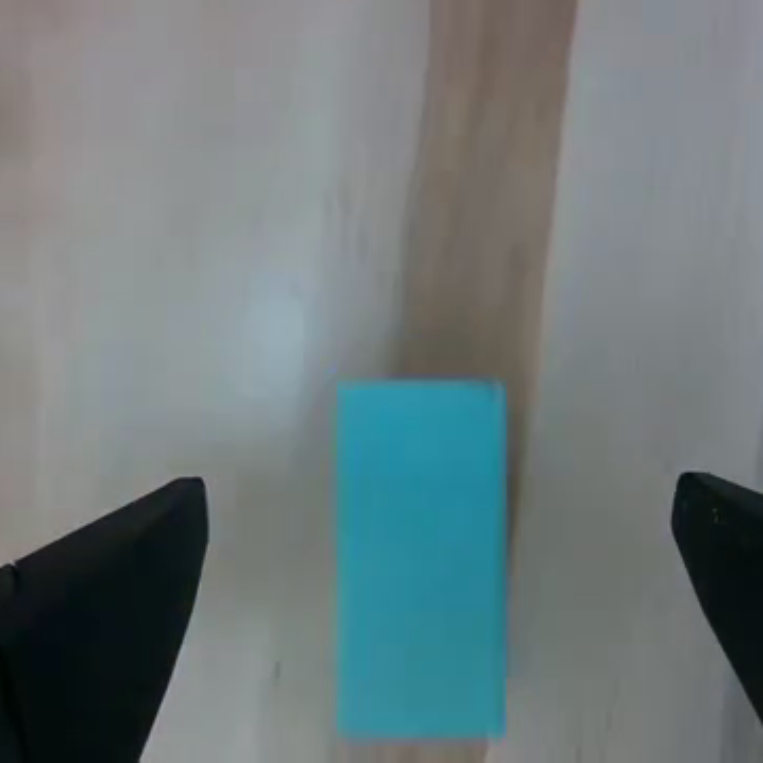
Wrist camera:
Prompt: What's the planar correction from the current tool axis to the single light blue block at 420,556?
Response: left 0.3 cm, down 1.2 cm

